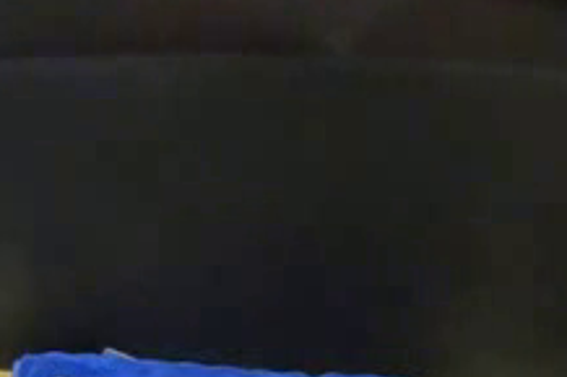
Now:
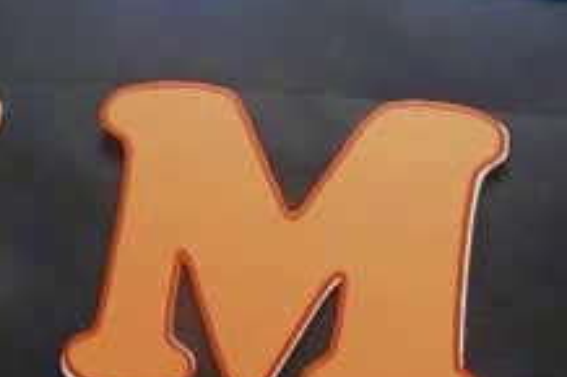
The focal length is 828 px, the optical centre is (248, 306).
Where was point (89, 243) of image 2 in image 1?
out of view
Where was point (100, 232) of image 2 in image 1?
out of view
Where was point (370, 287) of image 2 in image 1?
out of view
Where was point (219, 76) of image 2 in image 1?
out of view
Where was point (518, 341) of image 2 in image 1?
out of view
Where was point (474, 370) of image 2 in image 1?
out of view
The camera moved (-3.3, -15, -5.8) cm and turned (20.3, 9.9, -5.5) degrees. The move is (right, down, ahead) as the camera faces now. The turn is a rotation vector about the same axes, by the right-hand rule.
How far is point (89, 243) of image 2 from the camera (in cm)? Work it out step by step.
In image 1: out of view, so can't triangulate
Depth: about 70.6 cm
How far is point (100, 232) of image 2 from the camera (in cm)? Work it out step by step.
In image 1: out of view, so can't triangulate
Depth: about 70.7 cm
